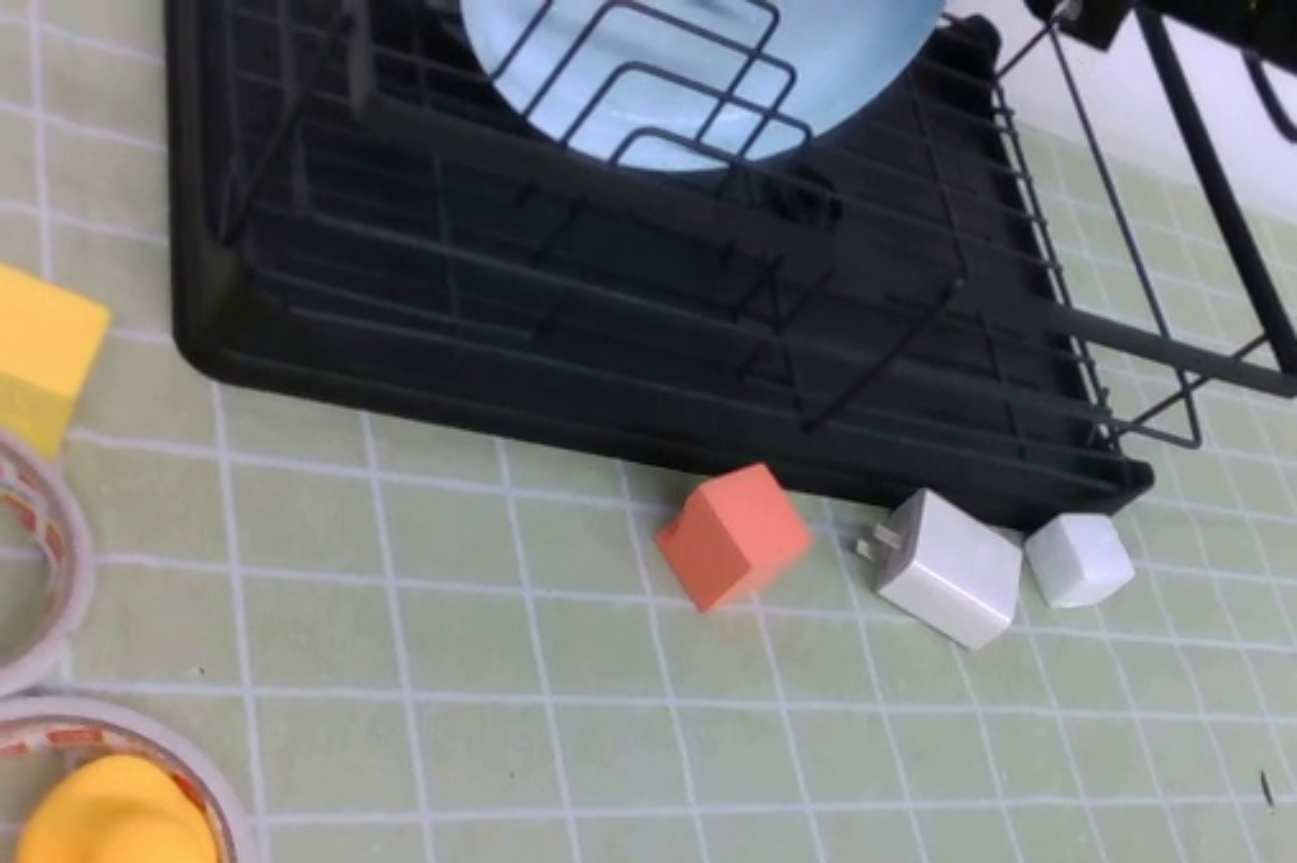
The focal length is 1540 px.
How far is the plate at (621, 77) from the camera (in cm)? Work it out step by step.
Physical size ~ 15.5 cm
Edges: (496, 85), (887, 85)
Apparent size = 887 - 496 = 391 px
Distance = focal length * physical size / apparent size = 1540 * 15.5 / 391 = 61.0 cm
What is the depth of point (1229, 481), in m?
0.832
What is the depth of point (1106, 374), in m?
0.819
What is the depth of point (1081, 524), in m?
0.684
